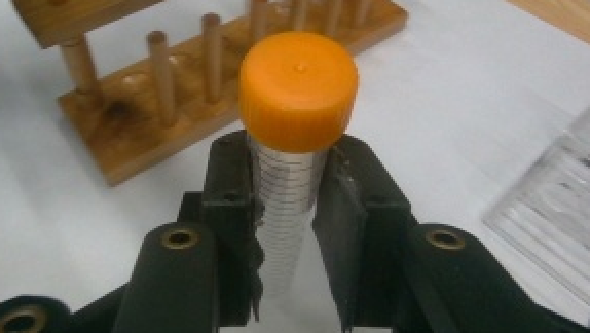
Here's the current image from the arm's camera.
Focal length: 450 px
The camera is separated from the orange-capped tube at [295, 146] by 0.07m.
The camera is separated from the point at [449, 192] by 0.26m.
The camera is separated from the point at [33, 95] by 0.27m.
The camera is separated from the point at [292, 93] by 0.06m.
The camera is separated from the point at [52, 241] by 0.21m.
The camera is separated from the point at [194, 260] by 0.06m.
